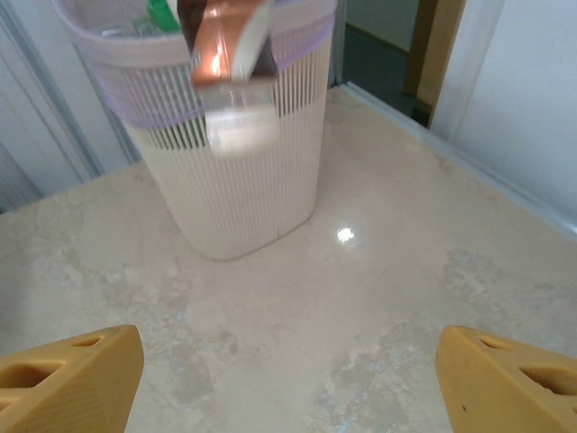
Question: Which one is less deep in the scene, point column 77, row 147 or point column 550, row 317?
Answer: point column 550, row 317

Question: Point to the bin. Not visible? Then just say "NOT_FOUND".
Answer: column 234, row 172

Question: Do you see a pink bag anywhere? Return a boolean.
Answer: False

